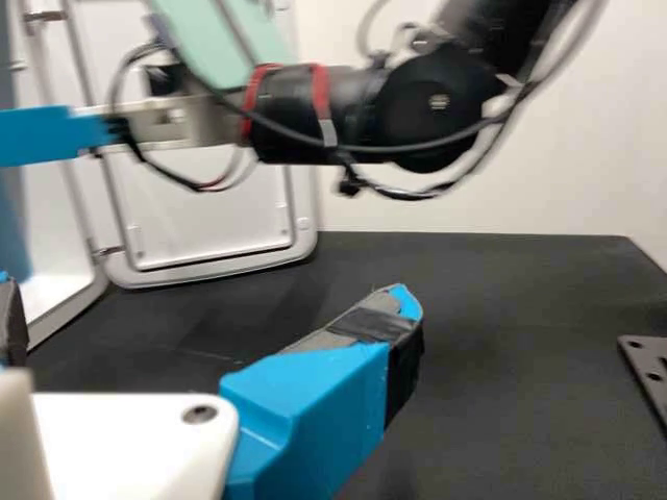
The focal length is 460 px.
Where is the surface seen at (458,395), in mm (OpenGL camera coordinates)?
(100, -113, -369)

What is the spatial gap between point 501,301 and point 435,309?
7.3cm

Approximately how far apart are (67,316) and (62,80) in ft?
0.840

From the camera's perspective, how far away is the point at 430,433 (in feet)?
1.094

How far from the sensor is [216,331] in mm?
490

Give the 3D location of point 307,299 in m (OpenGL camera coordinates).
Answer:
(-0.027, -0.056, -0.542)

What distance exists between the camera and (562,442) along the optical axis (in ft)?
1.048

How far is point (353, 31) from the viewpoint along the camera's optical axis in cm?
63.0

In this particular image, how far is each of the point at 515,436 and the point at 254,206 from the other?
1.318 feet

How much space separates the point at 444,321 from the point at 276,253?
24.8 cm

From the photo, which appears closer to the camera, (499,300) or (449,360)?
(449,360)

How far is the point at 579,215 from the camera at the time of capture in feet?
2.209

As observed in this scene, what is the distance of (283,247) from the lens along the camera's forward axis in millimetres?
622

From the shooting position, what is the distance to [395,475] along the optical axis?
302mm

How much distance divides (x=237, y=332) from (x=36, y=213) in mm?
287

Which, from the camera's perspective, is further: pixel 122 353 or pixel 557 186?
pixel 557 186

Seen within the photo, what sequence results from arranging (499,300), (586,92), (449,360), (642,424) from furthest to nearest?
(586,92)
(499,300)
(449,360)
(642,424)

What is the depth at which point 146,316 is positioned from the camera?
53.5 cm

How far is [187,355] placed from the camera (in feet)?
1.485

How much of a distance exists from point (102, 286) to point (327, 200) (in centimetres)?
34.2

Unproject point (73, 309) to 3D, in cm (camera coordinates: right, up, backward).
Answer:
(-29.5, -6.7, -54.0)

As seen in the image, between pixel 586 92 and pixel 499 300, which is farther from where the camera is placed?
pixel 586 92

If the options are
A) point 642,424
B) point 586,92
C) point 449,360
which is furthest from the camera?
point 586,92
